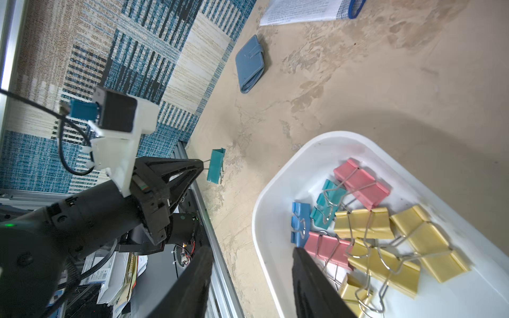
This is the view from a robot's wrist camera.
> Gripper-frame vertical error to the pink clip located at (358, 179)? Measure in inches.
0.8 inches down
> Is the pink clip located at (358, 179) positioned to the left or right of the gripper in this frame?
right
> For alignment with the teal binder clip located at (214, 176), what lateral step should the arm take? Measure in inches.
2.2 inches left
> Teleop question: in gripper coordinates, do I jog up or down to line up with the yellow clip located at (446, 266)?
down
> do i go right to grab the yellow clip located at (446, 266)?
yes
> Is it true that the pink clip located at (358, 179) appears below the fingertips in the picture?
no
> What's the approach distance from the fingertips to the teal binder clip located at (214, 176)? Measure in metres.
0.165 metres
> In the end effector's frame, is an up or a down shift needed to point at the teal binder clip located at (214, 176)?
down
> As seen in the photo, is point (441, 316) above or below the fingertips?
below
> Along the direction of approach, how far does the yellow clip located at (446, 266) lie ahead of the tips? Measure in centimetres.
2.9 centimetres
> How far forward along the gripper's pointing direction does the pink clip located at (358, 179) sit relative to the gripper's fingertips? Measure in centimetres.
10.4 centimetres
